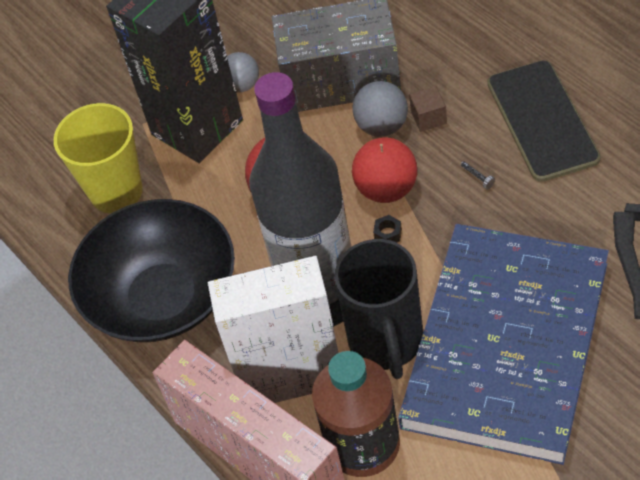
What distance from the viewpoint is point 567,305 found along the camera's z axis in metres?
1.206

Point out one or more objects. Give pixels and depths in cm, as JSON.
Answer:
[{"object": "box", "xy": [178, 71], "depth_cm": 127.8}, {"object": "bottle", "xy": [297, 189], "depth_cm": 108.8}]

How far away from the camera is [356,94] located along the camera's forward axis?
139.7 cm

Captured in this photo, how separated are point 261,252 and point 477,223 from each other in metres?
0.214

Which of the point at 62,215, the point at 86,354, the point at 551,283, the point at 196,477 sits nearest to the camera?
the point at 551,283

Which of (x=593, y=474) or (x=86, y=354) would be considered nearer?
(x=593, y=474)

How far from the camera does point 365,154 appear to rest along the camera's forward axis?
1293 mm

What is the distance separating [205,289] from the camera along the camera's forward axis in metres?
1.285

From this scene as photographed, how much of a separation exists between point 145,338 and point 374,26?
0.404 meters

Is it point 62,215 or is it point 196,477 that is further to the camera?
point 196,477

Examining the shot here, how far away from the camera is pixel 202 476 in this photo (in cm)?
199.3

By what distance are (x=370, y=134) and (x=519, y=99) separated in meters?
0.160

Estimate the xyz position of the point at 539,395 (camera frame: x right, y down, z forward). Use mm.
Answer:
(191, 136, 1158)

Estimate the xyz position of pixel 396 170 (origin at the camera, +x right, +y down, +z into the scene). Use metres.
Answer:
(0.074, -0.067, 1.282)

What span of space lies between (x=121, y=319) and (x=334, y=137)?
0.296m

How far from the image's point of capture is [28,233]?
4.460ft

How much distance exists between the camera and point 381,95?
4.378 feet

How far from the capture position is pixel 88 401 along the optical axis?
82.37 inches
